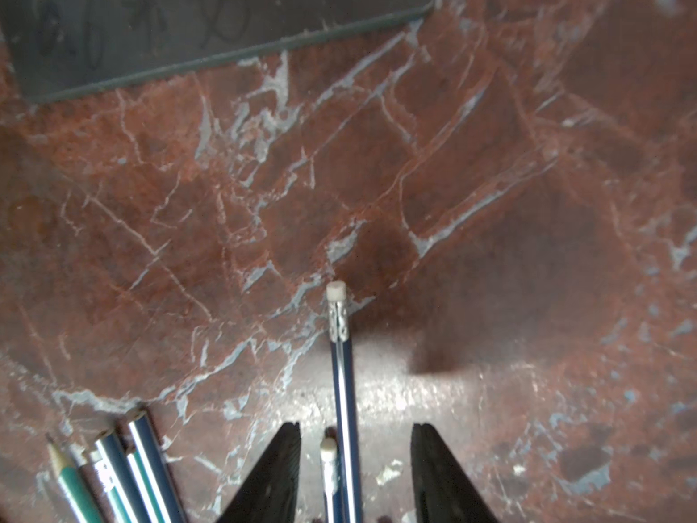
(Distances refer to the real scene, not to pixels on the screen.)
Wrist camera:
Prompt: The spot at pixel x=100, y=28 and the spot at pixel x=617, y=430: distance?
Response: It comes to 220 mm.

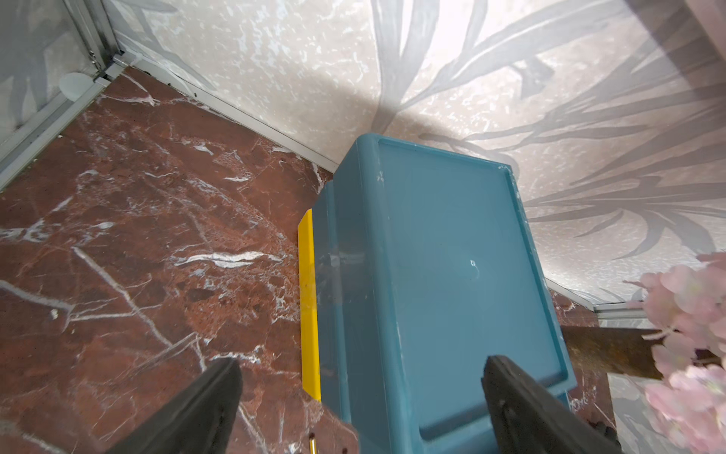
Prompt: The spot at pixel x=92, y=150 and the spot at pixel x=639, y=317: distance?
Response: It comes to 1149 mm.

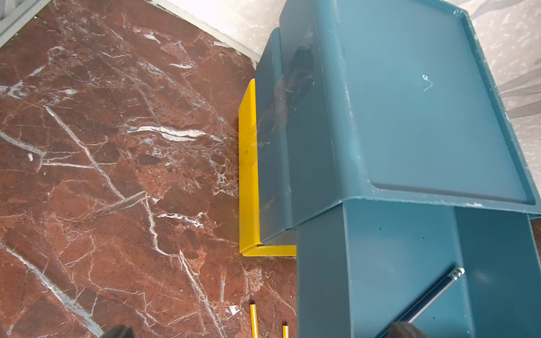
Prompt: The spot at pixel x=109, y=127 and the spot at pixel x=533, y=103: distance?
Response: It comes to 642 mm.

